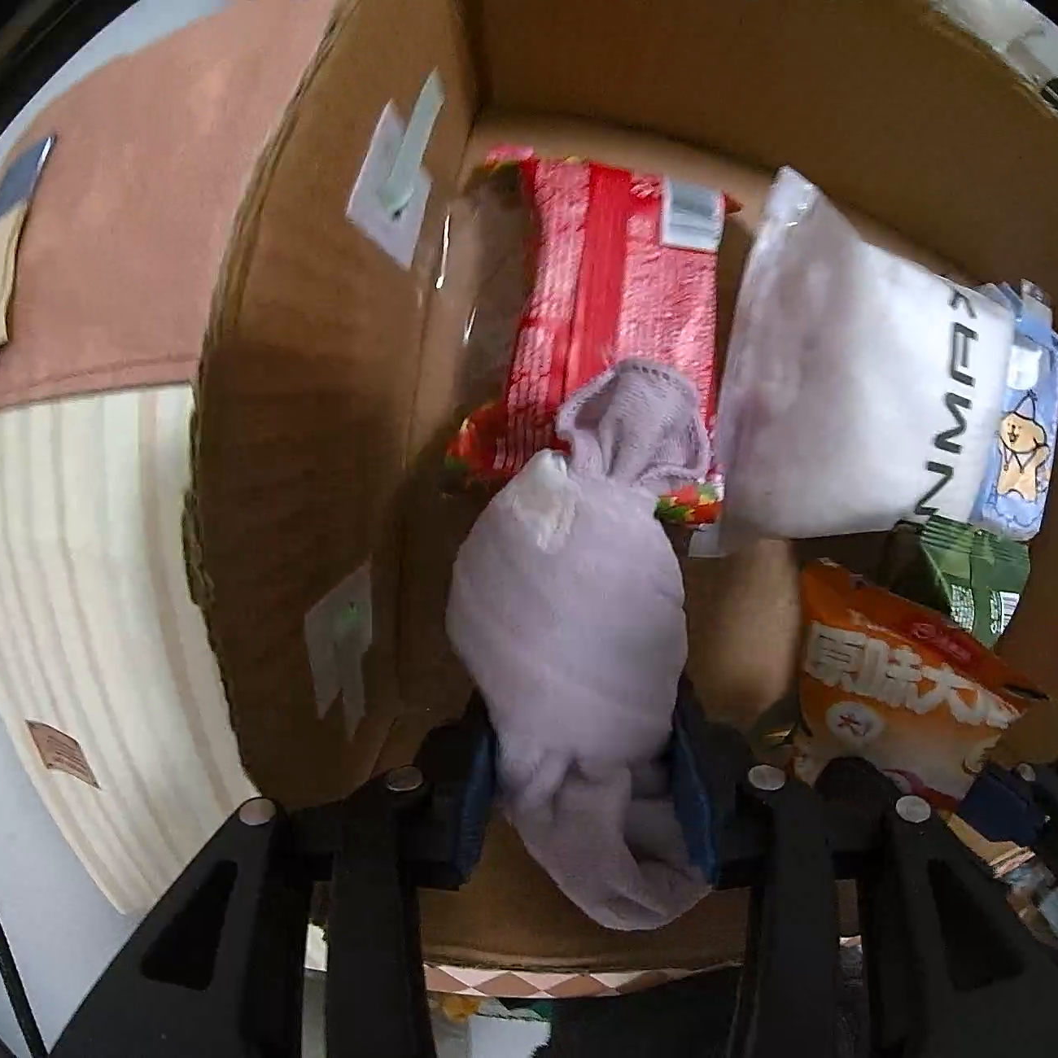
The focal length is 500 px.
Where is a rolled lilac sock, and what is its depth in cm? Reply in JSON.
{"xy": [577, 617], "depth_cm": 8.3}
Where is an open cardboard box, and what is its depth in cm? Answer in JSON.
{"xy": [314, 456], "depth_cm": 9.3}
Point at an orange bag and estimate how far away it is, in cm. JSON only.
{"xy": [894, 701], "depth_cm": 9.2}
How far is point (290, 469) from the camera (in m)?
0.08
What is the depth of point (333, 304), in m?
0.08
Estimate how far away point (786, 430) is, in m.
0.13
